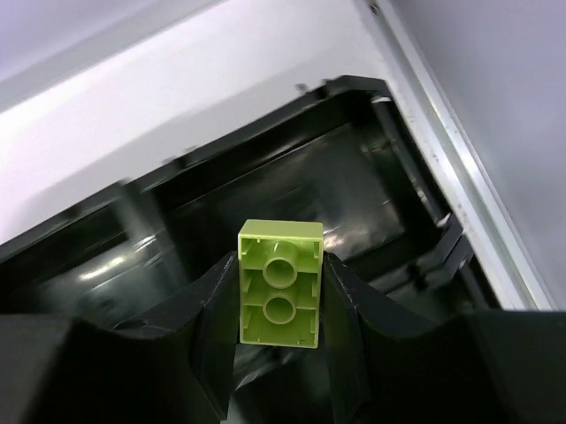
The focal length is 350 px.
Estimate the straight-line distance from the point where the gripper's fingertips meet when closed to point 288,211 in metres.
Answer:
0.122

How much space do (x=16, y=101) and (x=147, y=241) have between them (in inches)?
7.93

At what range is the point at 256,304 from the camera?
5.20 inches

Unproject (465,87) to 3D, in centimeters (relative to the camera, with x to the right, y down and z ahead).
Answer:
(14.7, -9.7, 27.3)

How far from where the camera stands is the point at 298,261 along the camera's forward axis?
0.130 metres

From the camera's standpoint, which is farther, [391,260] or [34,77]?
[34,77]

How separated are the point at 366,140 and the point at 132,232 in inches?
6.92

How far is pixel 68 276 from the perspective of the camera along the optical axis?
10.64 inches

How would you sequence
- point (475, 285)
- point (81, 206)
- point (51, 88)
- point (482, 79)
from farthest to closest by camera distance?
1. point (51, 88)
2. point (482, 79)
3. point (475, 285)
4. point (81, 206)

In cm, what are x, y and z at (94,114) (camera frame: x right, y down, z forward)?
(-14.9, -7.7, 27.8)

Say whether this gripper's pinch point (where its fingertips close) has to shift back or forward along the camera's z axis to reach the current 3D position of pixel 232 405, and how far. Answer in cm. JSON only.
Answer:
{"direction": "forward", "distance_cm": 3.5}

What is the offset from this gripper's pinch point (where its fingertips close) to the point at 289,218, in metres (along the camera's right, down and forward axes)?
(0.007, -0.015, 0.120)

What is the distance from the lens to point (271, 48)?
0.277m

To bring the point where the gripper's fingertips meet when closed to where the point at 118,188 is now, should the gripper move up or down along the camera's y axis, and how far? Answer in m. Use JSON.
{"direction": "up", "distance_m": 0.033}

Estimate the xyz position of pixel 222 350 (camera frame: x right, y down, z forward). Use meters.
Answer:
(-0.016, 0.040, 0.099)

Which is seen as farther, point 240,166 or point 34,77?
point 34,77

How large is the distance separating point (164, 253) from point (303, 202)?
0.117m

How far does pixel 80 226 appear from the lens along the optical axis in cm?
19.8

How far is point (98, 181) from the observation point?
27.5 centimetres

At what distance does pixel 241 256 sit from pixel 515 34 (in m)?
0.219

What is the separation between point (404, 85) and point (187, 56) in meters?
0.179

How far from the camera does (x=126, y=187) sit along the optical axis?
0.193m

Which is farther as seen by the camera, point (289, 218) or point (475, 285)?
point (289, 218)

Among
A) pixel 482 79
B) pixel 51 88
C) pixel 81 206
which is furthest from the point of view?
pixel 51 88

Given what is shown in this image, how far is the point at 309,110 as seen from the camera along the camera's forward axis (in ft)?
0.666

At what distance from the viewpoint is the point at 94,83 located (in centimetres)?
28.0

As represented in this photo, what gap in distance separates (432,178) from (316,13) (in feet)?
0.531
